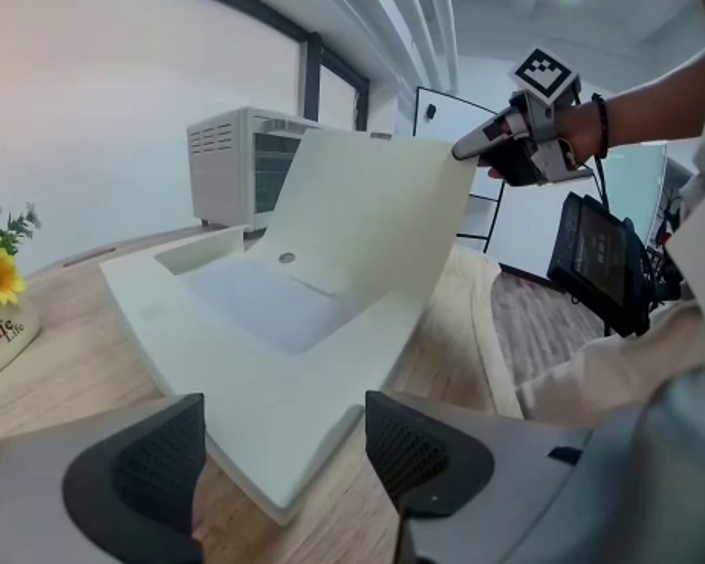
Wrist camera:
Query: From the camera, how far is point (222, 291)? (Unit: m) Round it.
Result: 0.26 meters
Query: Which is further off, point (360, 104) or point (350, 462)?
Result: Point (360, 104)
Query: For point (153, 115) and point (445, 301), whose distance to the camera is larger?
Result: Point (153, 115)
Query: Say whether point (439, 103) is located less than 3.1 meters from the camera that shot this. (yes/no)
Result: Yes
Query: Please report the distance between the lens and point (500, 237). (Unit: m) Round it.
Result: 2.67 meters
